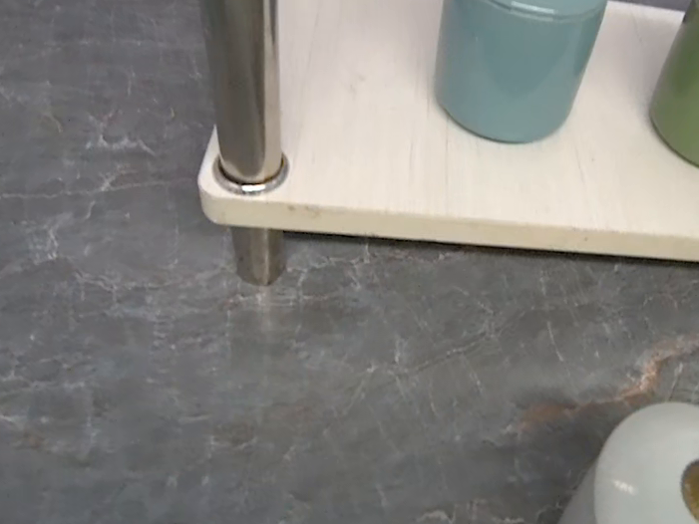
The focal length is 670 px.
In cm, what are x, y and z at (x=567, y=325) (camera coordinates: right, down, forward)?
(11.6, 3.1, 34.2)

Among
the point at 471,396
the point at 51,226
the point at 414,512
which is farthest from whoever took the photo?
the point at 51,226

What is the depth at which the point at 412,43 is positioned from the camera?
0.37 meters

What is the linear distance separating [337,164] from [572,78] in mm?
117

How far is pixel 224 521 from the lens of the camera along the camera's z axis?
0.29 m

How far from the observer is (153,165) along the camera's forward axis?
39.7 centimetres

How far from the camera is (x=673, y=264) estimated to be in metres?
0.37

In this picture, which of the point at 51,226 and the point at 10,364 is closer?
the point at 10,364

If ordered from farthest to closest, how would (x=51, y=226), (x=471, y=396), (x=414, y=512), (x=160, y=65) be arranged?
(x=160, y=65) > (x=51, y=226) > (x=471, y=396) > (x=414, y=512)

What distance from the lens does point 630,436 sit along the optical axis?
0.22m

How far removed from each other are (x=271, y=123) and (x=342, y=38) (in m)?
0.11

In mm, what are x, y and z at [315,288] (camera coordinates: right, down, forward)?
(-13, 11, 353)

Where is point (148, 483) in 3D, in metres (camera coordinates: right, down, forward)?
(-0.072, 0.078, 0.297)

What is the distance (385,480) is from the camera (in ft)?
0.97

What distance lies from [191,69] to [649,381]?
326mm

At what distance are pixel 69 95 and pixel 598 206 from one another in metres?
0.31

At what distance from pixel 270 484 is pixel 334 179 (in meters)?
0.12

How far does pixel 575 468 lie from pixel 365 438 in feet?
0.31

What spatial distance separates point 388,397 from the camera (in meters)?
0.32

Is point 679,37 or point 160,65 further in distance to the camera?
point 160,65

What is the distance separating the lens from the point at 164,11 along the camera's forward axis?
483 millimetres

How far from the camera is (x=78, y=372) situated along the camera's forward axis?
326mm

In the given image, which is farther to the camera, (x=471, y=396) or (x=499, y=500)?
(x=471, y=396)
